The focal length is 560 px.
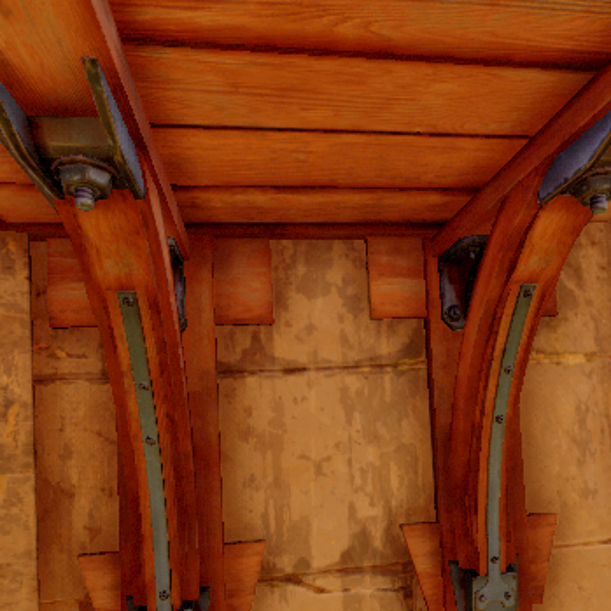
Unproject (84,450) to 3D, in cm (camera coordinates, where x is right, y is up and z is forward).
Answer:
(-70, -48, 180)

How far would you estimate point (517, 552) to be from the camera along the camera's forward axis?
1.78m

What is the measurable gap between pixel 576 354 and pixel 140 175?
1.64 m

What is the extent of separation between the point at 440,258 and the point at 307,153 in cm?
76

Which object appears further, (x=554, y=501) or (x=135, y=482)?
(x=554, y=501)

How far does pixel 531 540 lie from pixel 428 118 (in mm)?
1461

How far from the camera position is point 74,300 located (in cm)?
187

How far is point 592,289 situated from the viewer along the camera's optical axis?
6.81 feet

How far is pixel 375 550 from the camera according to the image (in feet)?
5.94

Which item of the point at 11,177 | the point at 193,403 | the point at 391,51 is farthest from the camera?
the point at 193,403

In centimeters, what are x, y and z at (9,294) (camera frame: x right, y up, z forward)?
(-88, 1, 180)

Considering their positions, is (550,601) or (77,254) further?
(550,601)

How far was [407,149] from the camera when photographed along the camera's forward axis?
1.37 m

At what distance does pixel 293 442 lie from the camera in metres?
1.86

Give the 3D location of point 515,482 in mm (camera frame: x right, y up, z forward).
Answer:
(738, -622, 1834)

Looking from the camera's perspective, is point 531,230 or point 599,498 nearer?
point 531,230

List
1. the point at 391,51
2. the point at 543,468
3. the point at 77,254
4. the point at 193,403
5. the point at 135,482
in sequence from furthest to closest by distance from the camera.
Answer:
the point at 543,468 → the point at 193,403 → the point at 135,482 → the point at 77,254 → the point at 391,51

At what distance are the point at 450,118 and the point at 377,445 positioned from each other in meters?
1.10

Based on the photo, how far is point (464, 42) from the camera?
1.00m

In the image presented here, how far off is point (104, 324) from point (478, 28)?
3.52 feet

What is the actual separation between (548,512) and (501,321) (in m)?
0.85

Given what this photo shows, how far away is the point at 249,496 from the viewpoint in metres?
1.81

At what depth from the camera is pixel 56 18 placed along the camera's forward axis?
0.81 metres
